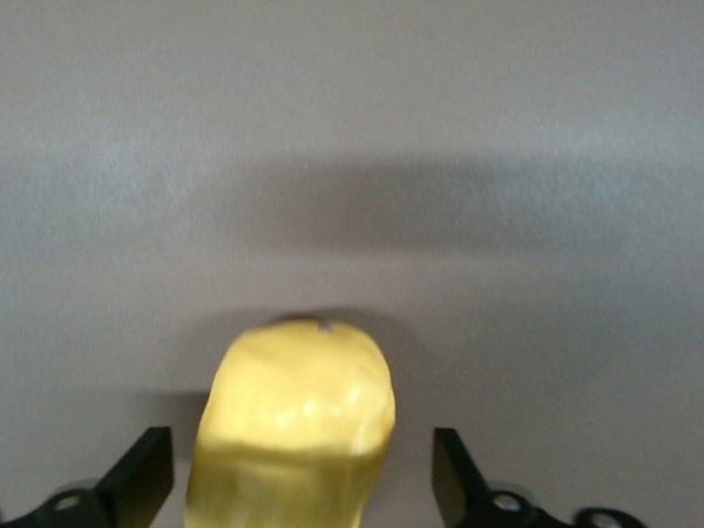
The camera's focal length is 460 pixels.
Input: Can you tell me how I should move the hand, sideways, vertically and forward or back, to get to the potato at pixel column 293, row 433? Give it in centimeters.
Output: Left by 0.0 cm; up by 2.4 cm; back by 3.3 cm.
